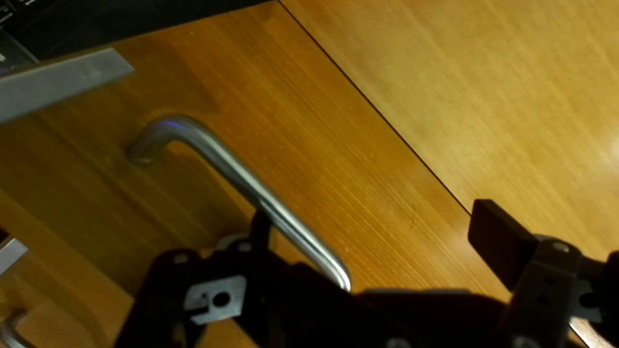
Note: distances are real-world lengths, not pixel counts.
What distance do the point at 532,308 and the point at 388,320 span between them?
0.034 m

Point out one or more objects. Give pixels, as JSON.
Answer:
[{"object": "cabinet door", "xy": [347, 194]}]

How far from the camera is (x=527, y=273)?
0.095 m

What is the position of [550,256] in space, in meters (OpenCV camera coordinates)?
(0.074, 0.026, 0.110)

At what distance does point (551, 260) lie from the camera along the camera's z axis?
107 mm

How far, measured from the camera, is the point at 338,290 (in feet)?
0.286

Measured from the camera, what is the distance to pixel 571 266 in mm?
104

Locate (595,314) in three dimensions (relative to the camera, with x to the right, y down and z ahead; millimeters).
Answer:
(92, 46, 115)

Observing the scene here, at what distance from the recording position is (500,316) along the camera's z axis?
0.082m

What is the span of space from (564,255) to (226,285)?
0.106m

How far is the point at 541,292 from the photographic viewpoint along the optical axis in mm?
87

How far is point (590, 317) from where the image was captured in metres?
0.116

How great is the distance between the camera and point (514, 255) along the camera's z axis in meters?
0.128
